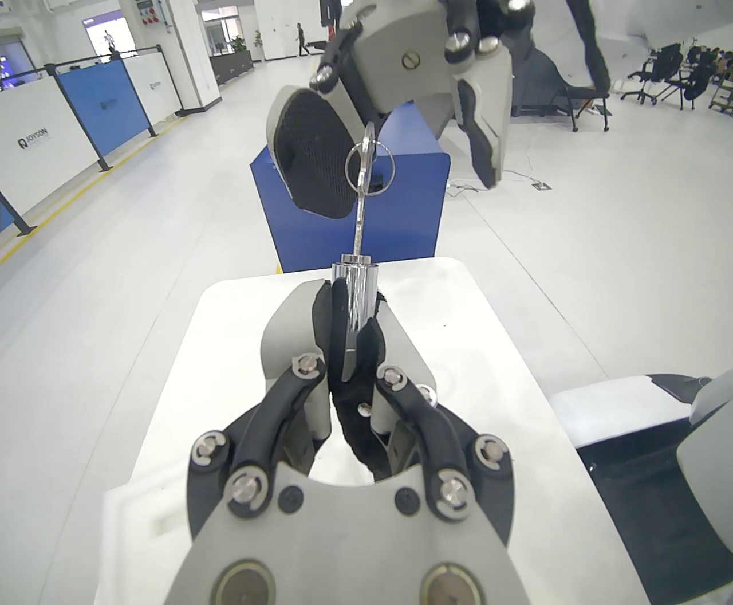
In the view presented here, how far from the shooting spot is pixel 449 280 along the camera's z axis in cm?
59.4

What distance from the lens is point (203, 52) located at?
4.405 meters

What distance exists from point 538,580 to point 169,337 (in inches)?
61.02

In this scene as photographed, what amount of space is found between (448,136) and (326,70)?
375.2 centimetres

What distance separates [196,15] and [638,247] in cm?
666.7

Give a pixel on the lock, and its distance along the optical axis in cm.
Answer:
(354, 298), 11.2 cm

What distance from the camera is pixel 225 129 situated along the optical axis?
150.30 inches

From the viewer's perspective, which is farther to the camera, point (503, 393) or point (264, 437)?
point (503, 393)

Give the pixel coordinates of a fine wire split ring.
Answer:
(392, 161)

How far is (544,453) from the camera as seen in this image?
1.129 ft

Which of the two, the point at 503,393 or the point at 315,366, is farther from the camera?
the point at 503,393

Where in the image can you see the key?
[359, 212]

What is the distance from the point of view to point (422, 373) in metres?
0.093

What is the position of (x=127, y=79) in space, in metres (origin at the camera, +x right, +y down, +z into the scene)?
(-3.083, -3.156, 3.447)

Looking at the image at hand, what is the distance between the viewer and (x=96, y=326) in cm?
143.1

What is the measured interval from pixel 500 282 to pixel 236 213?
193.8 centimetres

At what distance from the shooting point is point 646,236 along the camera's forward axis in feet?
5.532

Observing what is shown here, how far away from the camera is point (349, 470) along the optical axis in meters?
0.352

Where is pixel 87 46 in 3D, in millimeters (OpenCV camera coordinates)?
(-3714, -3675, 3298)

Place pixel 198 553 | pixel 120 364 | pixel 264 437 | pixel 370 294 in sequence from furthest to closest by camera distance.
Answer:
pixel 120 364
pixel 370 294
pixel 264 437
pixel 198 553
